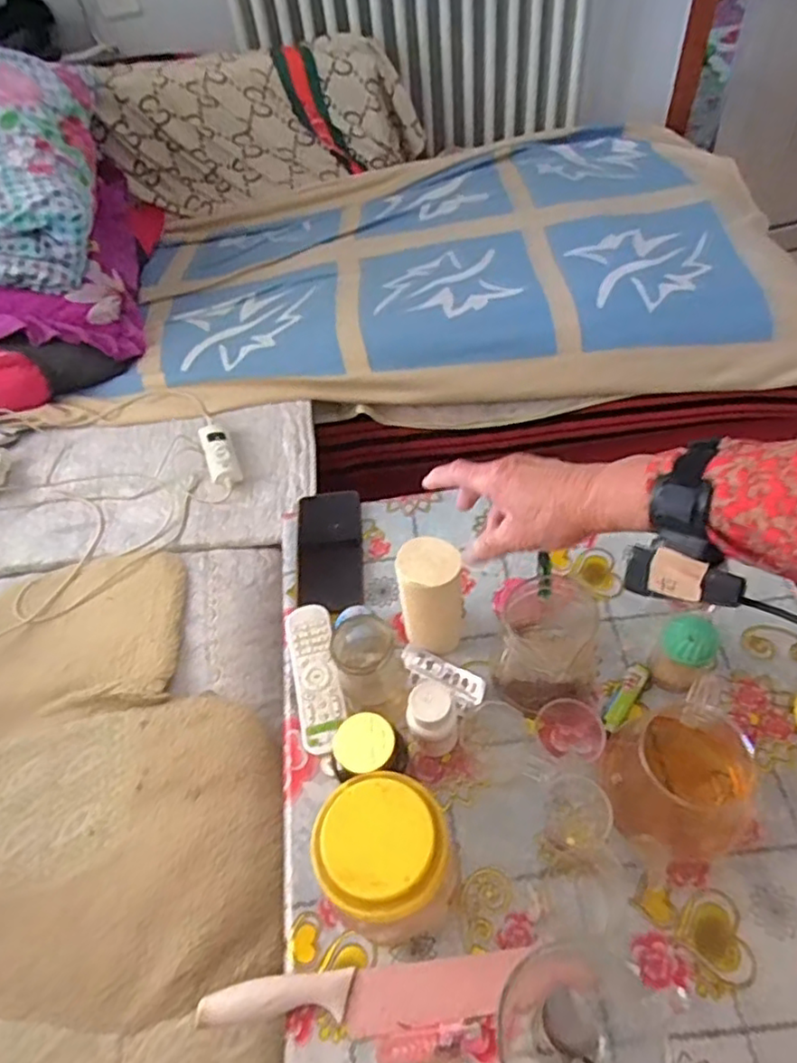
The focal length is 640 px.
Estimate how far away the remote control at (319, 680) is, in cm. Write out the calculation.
Opposite edges: (302, 606), (328, 755)
Real span across the line of sight ≈ 15.3 cm
Span in the image = √((328 - 302)² + (755 - 606)²) = 151 px
Distance = focal length × real span / span in the image = 640 × 15.3 / 151 = 64.8 cm
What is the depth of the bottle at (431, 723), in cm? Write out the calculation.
Opposite edges: (432, 680), (432, 758)
Real span across the line of sight ≈ 7.0 cm
Span in the image = 758 - 680 = 78 px
Distance = focal length × real span / span in the image = 640 × 7.0 / 78 = 57.4 cm
